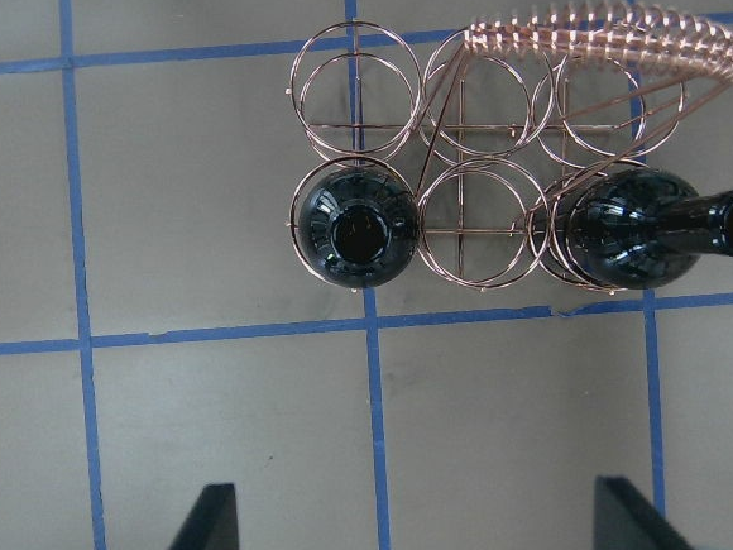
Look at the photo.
* **estimated depth of pixel (458, 23):** 0.497 meters.
* **Distance (pixel (296, 38), pixel (314, 460)):** 0.359 meters.
* **real distance pixel (14, 382) to pixel (89, 82):** 0.263 meters.
* **depth of pixel (287, 215):** 0.499 meters.
* **estimated depth of pixel (89, 82):** 0.497 meters.
* **pixel (314, 460) observed depth:** 0.503 meters.
* **depth to pixel (296, 38):** 0.497 meters.
